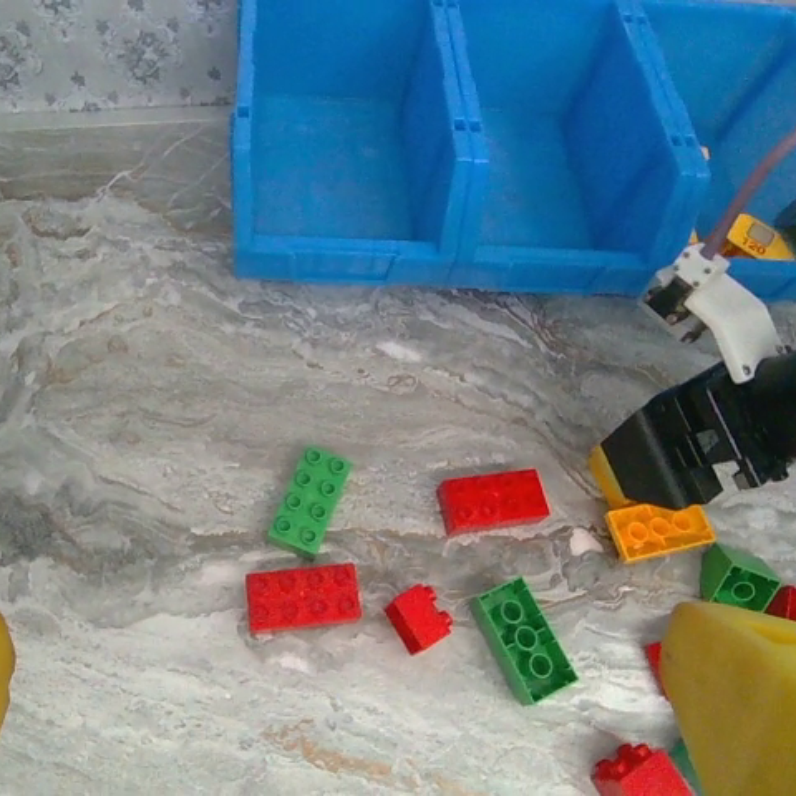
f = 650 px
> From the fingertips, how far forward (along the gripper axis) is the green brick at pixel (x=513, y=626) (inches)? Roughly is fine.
9 in in the pointing direction.
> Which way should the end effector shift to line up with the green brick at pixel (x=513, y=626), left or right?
Right!
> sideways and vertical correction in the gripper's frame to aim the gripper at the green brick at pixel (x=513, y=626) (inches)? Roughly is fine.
Move the gripper 4 in to the right and 8 in down.
